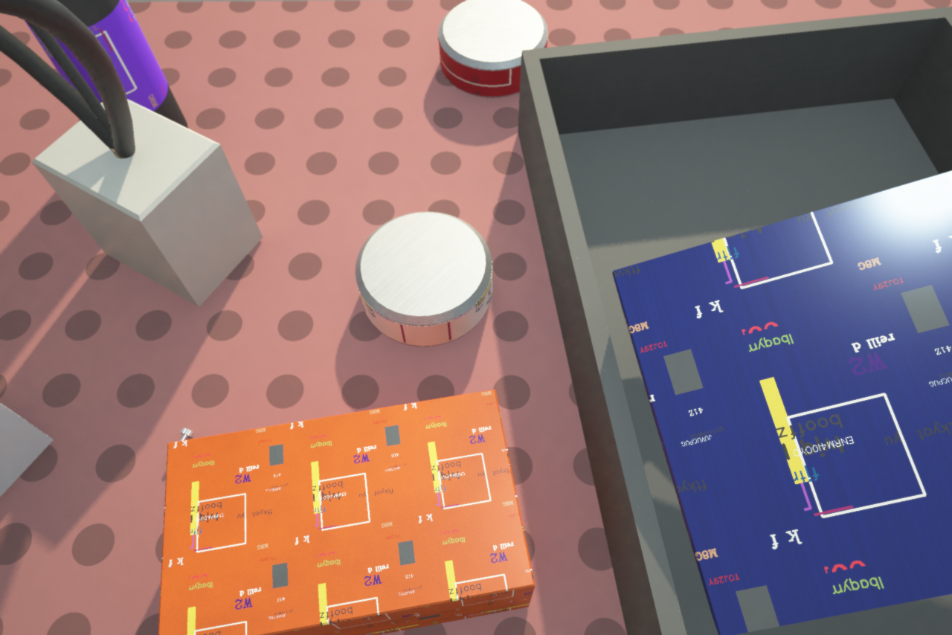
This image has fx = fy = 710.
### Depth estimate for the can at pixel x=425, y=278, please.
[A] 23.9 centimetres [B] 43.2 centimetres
[B]

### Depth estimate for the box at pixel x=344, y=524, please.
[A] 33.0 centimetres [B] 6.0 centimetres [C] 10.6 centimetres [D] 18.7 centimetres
[A]

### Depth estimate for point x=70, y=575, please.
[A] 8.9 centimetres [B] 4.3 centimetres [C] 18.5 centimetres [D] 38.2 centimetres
[D]

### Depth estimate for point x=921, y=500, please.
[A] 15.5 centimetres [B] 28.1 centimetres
[B]

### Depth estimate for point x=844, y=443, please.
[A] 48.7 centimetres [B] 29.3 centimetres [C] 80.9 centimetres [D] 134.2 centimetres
[B]

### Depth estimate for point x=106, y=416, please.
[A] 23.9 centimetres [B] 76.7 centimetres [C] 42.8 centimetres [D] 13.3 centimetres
[C]

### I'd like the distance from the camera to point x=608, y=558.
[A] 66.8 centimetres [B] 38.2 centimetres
[B]

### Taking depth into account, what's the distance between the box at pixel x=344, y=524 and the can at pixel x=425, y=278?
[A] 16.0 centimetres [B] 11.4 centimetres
[A]

